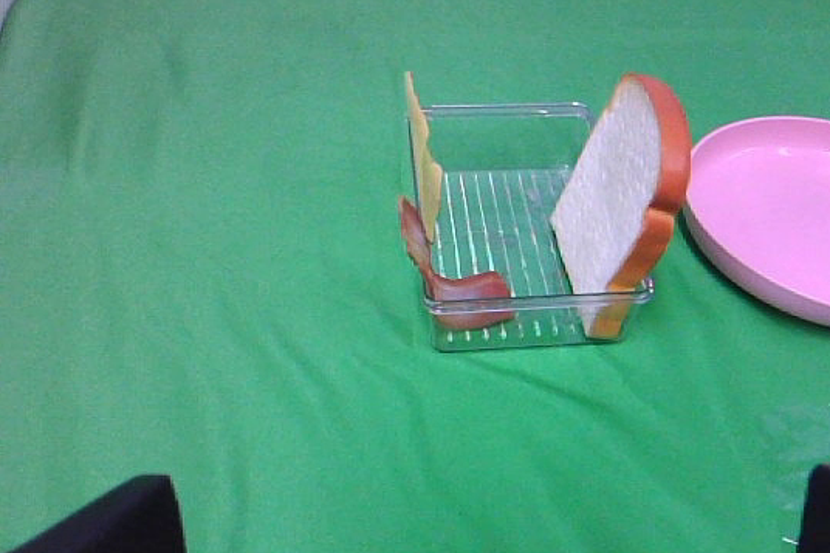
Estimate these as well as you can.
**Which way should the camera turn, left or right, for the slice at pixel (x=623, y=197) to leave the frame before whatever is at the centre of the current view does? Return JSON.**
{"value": "left"}

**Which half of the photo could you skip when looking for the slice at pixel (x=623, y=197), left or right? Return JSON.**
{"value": "left"}

